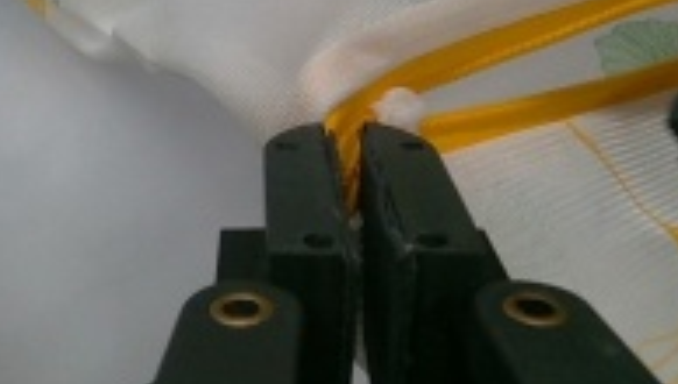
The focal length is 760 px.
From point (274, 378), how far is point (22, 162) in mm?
199

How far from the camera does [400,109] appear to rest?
0.122 metres

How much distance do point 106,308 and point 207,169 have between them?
0.052 m

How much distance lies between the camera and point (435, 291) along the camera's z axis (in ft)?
0.248

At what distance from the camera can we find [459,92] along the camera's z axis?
13.6 centimetres

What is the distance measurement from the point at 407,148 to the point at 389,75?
32 millimetres

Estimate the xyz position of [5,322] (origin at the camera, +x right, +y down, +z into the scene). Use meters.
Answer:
(-0.091, 0.036, 0.200)

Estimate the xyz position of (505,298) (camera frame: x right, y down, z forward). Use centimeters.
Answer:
(1.5, 1.0, 7.2)

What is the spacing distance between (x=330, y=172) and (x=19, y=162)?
0.176 metres

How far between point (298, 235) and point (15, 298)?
15.4cm

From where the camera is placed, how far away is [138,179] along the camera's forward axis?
22.8cm

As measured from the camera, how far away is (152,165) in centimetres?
23.1

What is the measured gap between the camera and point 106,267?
8.26 inches

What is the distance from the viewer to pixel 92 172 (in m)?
0.230

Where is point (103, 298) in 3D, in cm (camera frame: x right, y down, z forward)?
(-6.5, 2.9, 20.4)

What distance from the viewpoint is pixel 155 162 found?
0.232 m

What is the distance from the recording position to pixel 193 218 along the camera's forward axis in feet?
0.717
